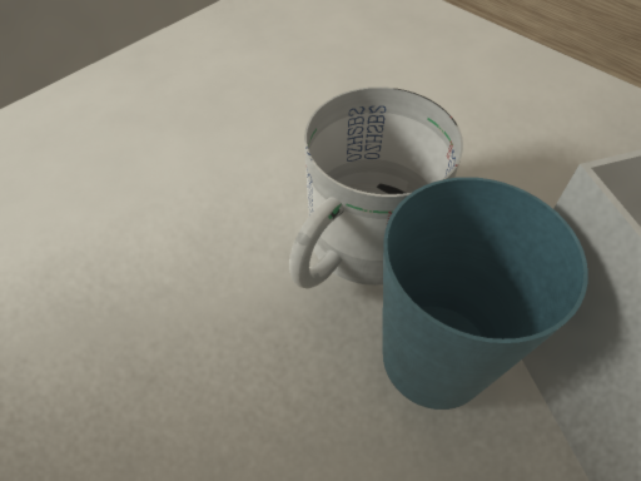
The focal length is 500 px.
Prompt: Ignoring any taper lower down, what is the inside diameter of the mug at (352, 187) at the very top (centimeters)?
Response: 7.6

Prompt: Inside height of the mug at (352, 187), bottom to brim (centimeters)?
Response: 7.4

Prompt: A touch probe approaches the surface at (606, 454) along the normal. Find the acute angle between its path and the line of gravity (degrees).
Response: 90

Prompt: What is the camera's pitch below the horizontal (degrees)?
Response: 54

